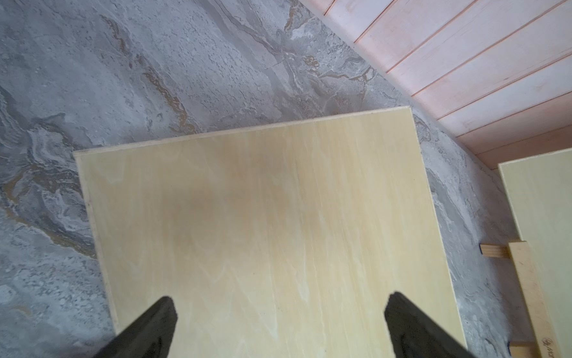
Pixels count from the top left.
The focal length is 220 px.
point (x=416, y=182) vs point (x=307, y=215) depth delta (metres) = 0.05
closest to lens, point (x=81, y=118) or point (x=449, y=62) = point (x=81, y=118)
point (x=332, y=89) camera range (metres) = 0.28
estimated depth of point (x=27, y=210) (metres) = 0.14
